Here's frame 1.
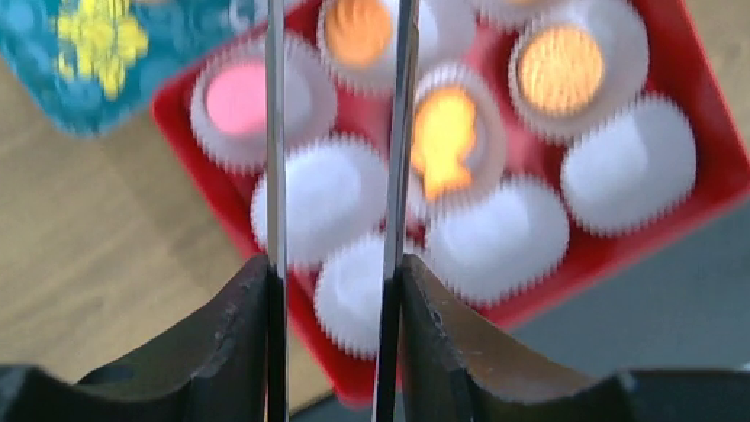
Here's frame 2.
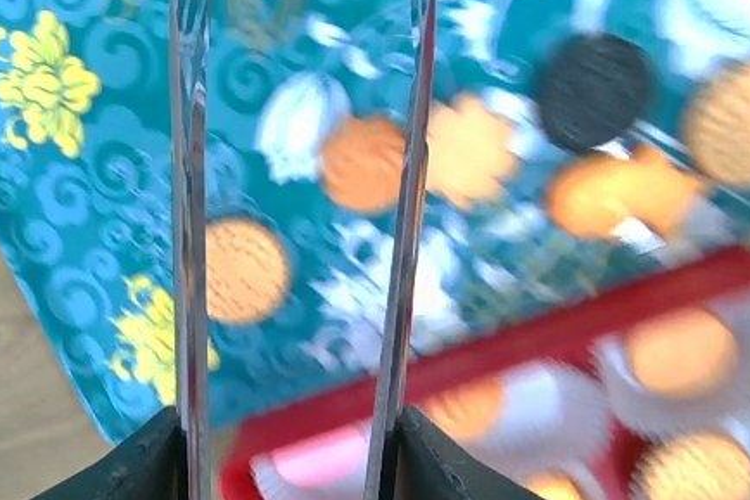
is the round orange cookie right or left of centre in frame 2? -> left
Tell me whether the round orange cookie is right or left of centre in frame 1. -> right
